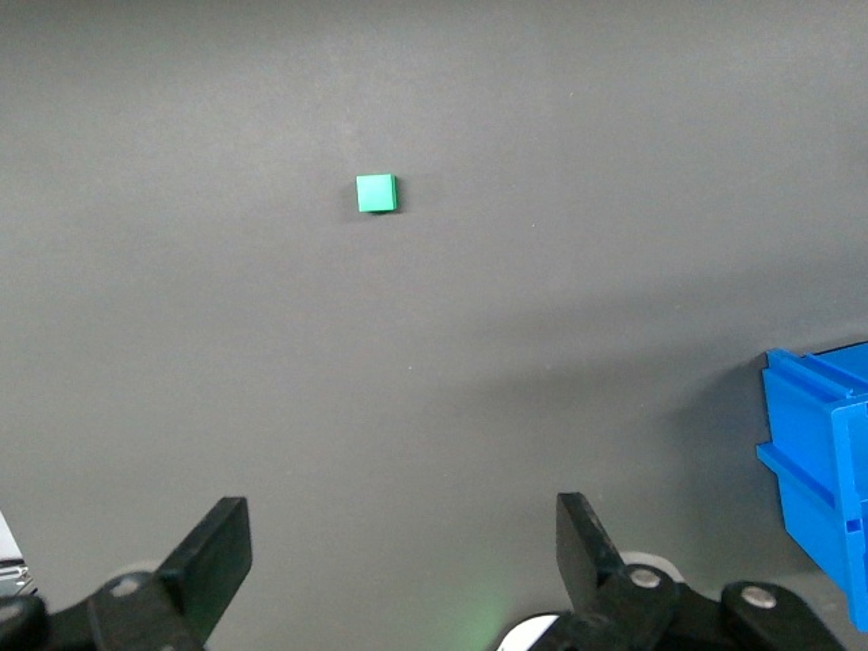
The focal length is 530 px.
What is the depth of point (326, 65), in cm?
53.6
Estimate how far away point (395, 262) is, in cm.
58.2
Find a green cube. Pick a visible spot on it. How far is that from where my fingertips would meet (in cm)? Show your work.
Where the fingertips would meet: at (405, 530), depth ≈ 16.4 cm
Green cube: at (377, 189), depth ≈ 54.8 cm
Forward = object depth − fingertip depth = 54.8 − 16.4 = 38.4 cm
Right of the fingertips ≈ -5.3 cm
Down from the fingertips ≈ -21.1 cm
Total distance = √(forward² + right² + down²) = √(38.4² + (-5.3)² + (-21.1)²) = 44.1 cm
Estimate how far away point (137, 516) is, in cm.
67.1
